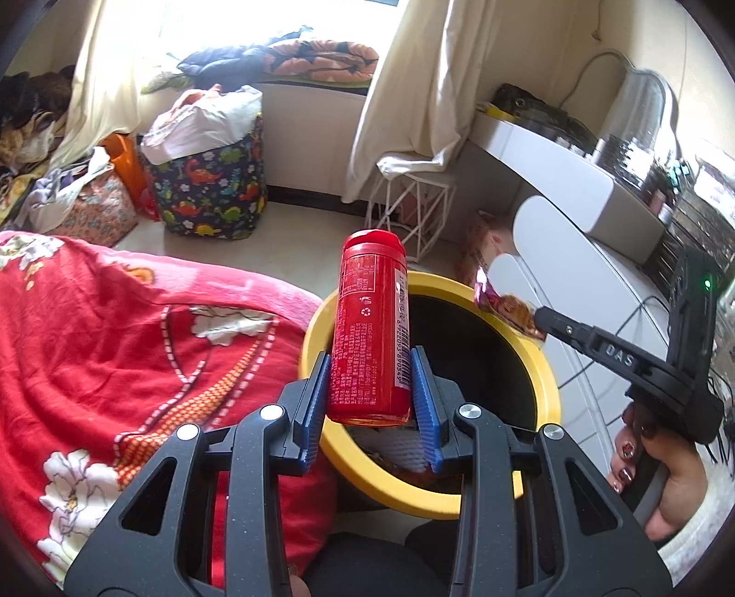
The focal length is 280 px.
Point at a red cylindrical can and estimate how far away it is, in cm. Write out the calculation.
Location: (371, 329)
Edges: (334, 326), (409, 330)
Apparent size = sqrt((409 - 334)^2 + (330 - 326)^2) = 75 px
True size ≈ 3.2 cm
Distance from the camera = focal length * true size / apparent size = 280 * 3.2 / 75 = 11.9 cm
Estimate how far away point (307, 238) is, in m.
1.26
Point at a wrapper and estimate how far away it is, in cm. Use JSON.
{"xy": [506, 306], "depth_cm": 21.0}
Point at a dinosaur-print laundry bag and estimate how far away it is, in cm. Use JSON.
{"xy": [212, 188], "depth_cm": 89.8}
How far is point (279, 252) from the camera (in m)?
1.15
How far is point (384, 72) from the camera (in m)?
0.86
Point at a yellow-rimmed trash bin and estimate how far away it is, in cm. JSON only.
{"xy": [549, 381], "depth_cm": 25.7}
